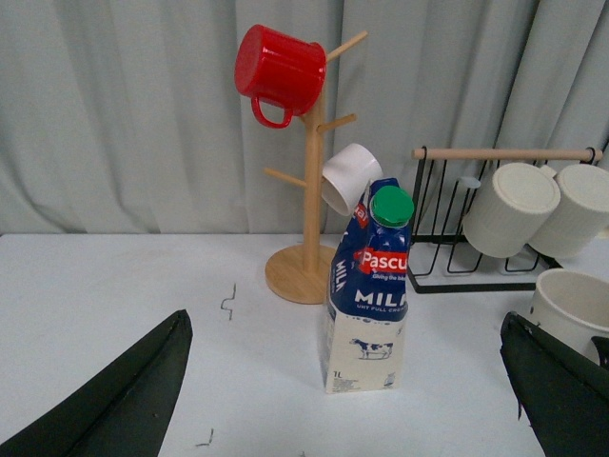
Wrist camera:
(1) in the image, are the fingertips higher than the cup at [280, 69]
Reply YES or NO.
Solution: NO
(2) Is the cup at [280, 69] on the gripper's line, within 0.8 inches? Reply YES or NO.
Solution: NO
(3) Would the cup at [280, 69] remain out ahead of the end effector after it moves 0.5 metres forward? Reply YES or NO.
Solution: NO
